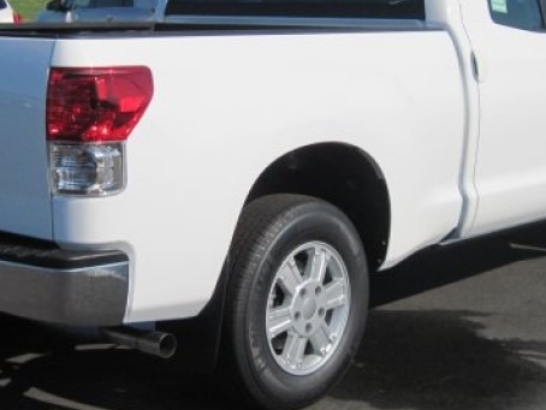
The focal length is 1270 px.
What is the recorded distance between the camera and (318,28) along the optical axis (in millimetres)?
5953

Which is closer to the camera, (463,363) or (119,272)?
(119,272)

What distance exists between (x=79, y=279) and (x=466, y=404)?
1875mm

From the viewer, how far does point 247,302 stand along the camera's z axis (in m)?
4.64

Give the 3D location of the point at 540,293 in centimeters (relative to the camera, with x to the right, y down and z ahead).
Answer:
(145, 48, 695)

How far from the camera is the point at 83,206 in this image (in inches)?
161

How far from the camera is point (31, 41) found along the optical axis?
4.18 meters

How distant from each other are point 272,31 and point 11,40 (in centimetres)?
142

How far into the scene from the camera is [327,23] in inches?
242

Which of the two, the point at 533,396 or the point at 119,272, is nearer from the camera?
the point at 119,272

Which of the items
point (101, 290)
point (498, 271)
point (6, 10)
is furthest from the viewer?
point (6, 10)

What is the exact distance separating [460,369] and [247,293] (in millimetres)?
1417

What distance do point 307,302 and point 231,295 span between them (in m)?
0.49

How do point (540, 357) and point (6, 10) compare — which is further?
point (6, 10)

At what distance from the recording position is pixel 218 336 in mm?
4626

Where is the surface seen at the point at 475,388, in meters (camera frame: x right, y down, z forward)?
(0.85, 0.77, 5.39)

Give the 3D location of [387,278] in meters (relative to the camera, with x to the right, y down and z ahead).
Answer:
(0.66, 0.42, 7.31)

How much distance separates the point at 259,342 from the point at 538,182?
2.08 m

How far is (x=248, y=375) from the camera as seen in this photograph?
4737 mm

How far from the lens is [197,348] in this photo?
465cm

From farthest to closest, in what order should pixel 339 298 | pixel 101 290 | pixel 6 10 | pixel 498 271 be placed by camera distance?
pixel 6 10
pixel 498 271
pixel 339 298
pixel 101 290

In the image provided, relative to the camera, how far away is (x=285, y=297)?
4922 mm

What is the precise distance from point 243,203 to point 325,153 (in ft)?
1.83
